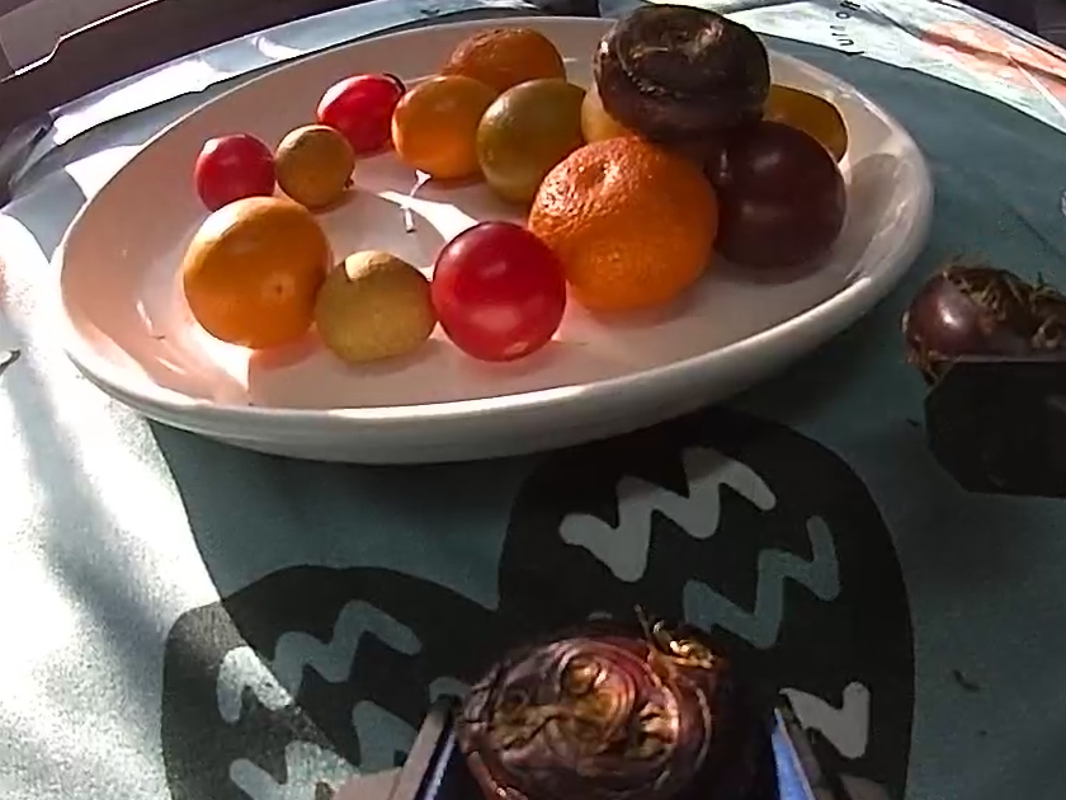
Question: If a person has spotted the orange-yellow fruit at (435, 117), is looking leftward in the picture the right advice for finding the orange at (626, 215)?
[A] no
[B] yes
Answer: [A]

Question: Suppose the image is rotated so its right edge becomes the top edge. Would the orange at (626, 215) be above or below the orange-yellow fruit at (435, 117)?
[A] below
[B] above
Answer: [B]

Question: Which of the orange-yellow fruit at (435, 117) or the red tomato at (499, 290) leaves more empty space between itself and the bottom of the image?
[A] the orange-yellow fruit
[B] the red tomato
Answer: [A]

